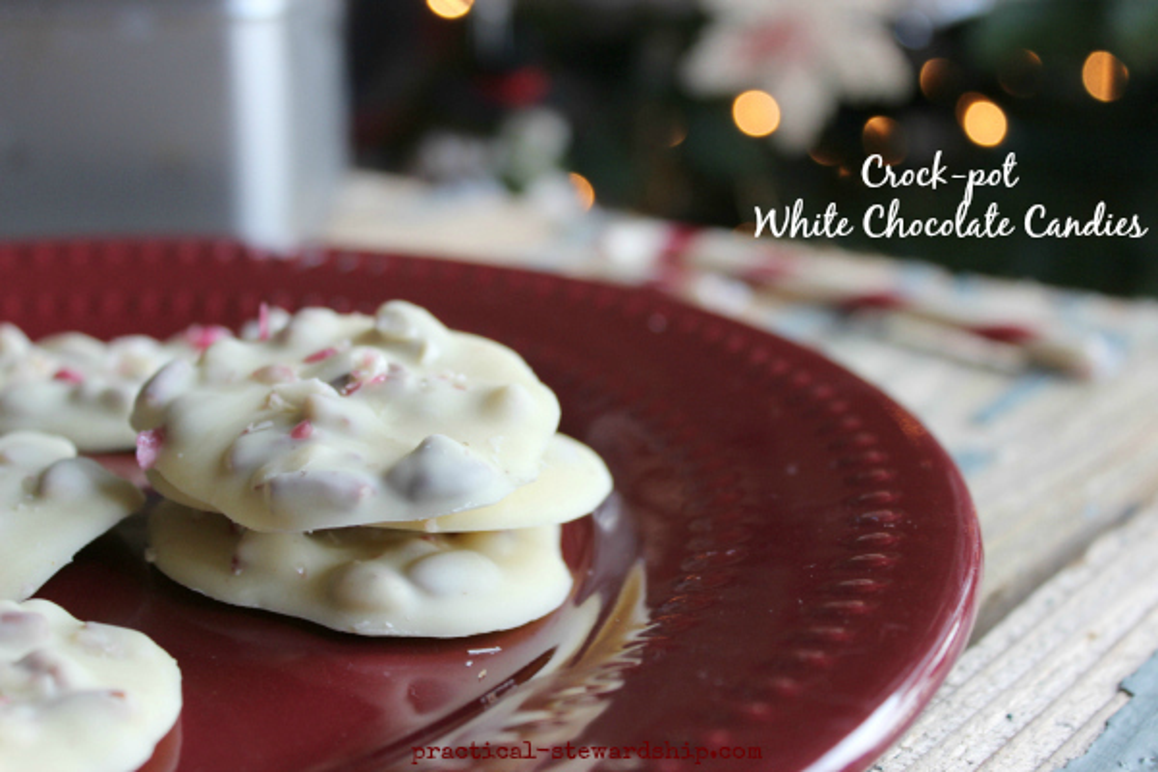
Operator: Is it the case that the candy cane at pixel (846, 298) is closer to the camera than the point at (643, 566)? Answer yes or no.
Robot: no
Operator: How far off is the white chocolate candy at pixel (520, 508) from whoever took this picture in cm?
Robot: 23.6 centimeters
Operator: How far off is the point at (1128, 95) from whoever took this picture in cm?
Robot: 57.9 centimeters
Operator: Less than 50 centimeters from the camera: is that where the stack of white chocolate candy at pixel (367, 475) is? Answer yes or no.
Robot: yes
Operator: From the camera, how far is the point at (1114, 647) in cm?
Robot: 25.9 centimeters
Operator: Can you measure the white chocolate candy at pixel (520, 508) to the candy cane at pixel (846, 298) in cm?
Robot: 19.7 centimeters
